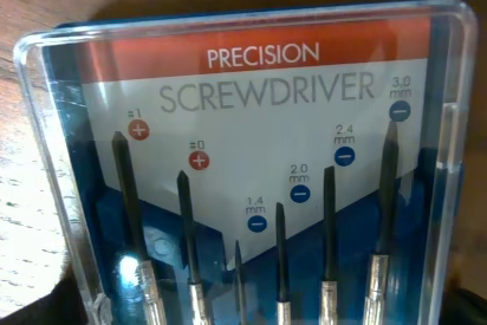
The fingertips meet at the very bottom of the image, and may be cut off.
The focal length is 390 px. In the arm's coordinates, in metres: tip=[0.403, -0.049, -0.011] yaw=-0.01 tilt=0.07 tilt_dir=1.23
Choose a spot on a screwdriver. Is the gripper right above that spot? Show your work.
Screwdriver: pixel (154, 301)
Spot straight below the gripper: (255, 322)
Offset right in the image ≈ -0.023 m
Offset up in the image ≈ 0.011 m
Image right, in the arm's axes = (cos(yaw), sin(yaw)) = (cos(-0.01), sin(-0.01)) = (1.000, -0.010)
Image up, in the arm's axes = (-sin(yaw), cos(yaw)) = (0.010, 1.000)
Move = offset right * image right + offset up * image up = -0.023 * (1.000, -0.010) + 0.011 * (0.010, 1.000) = (-0.023, 0.011) m
Goal = tip + move = (0.403, -0.049) + (-0.023, 0.011) = (0.380, -0.038) m
Distance to move = sqrt((-0.023)^2 + 0.011^2) = 0.025 m
Lined up (within 0.02 m)? 0.025 >= 0.02, so no
